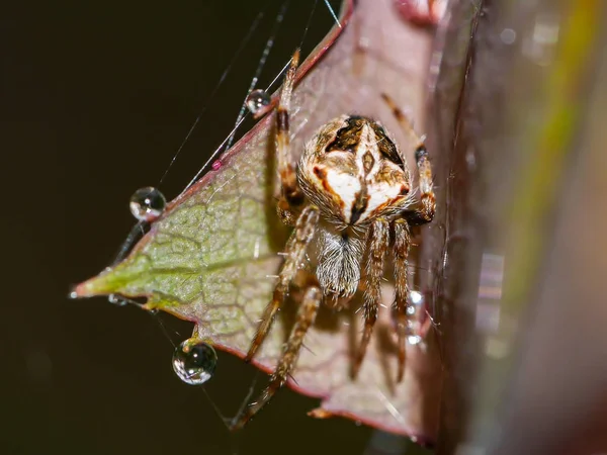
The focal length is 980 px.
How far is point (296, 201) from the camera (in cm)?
3.8
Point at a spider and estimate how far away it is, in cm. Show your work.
Location: (344, 226)
Endpoints: (241, 427), (383, 96)
Size in pixels = sqrt((383 - 241)^2 + (427 - 96)^2) = 360 px
Physical size ≈ 1.4 cm
Distance from the camera = focal length * physical size / size in pixels = 980 * 1.4 / 360 = 3.8 cm
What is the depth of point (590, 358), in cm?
2.8
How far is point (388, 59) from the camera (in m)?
0.037
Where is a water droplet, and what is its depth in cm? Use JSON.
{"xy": [194, 361], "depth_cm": 3.7}
